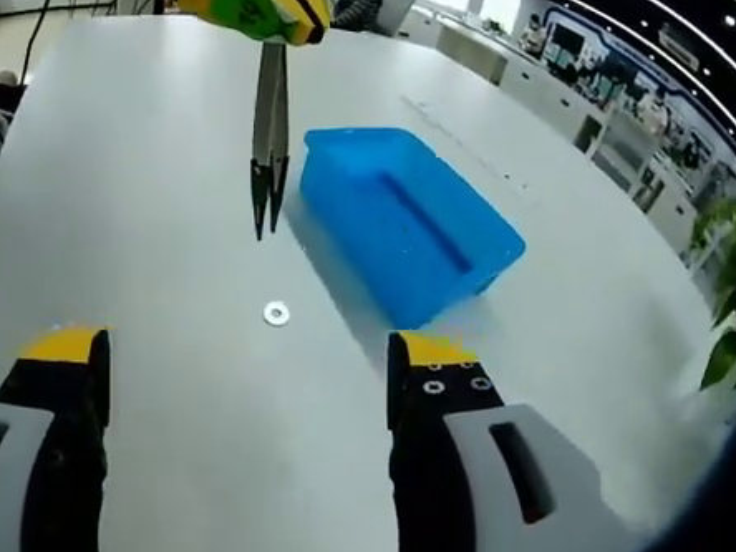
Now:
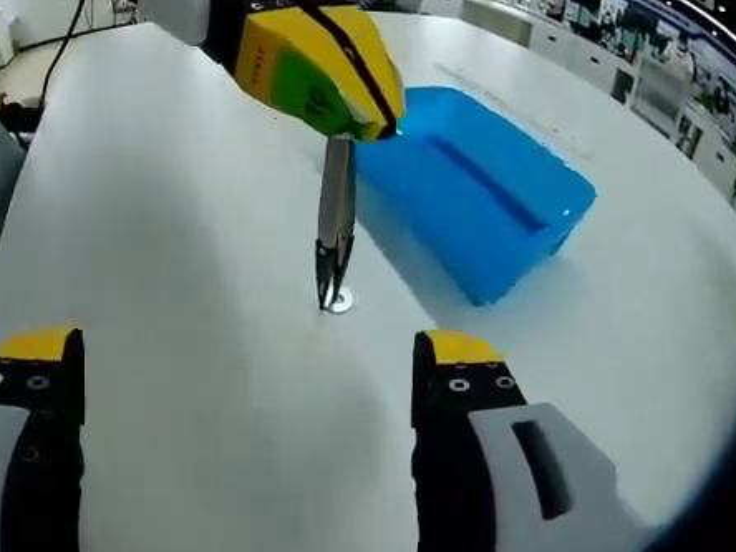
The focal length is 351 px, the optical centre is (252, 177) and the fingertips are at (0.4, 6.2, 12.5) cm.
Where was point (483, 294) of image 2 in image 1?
[406, 321]
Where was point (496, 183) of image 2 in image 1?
[433, 222]
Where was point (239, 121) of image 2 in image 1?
[204, 127]
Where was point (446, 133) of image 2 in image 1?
[392, 170]
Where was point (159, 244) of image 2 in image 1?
[126, 242]
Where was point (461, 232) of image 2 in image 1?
[389, 268]
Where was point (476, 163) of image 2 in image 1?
[416, 201]
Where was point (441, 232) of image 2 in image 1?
[372, 265]
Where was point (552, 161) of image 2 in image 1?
[487, 211]
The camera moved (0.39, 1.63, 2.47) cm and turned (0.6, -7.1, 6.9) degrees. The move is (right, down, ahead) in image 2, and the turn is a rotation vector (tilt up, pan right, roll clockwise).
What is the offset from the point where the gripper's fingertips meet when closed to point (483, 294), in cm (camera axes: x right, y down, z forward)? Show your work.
Match in image 1: (406, 321)
Lens distortion: too large to triangulate
Estimated depth ≈ 14.8 cm
Right of the camera ≈ 12.2 cm
Down from the camera ≈ 6.2 cm
From the fingertips = (right, down, depth) - fingertips = (12.2, 6.2, 14.8) - (0.4, 6.2, 12.5) = (11.8, 0.0, 2.3) cm
If I closed now, would that point be between the fingertips? no
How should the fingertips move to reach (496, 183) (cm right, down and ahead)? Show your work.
Match in image 1: (433, 222)
Lens distortion: too large to triangulate
Estimated depth ≈ 23.2 cm
Right of the camera ≈ 19.6 cm
Down from the camera ≈ 0.5 cm
From the fingertips = (right, down, depth) - fingertips = (19.6, 0.5, 23.2) - (0.4, 6.2, 12.5) = (19.2, -5.7, 10.7) cm
If I closed now, would that point be between the fingertips? no
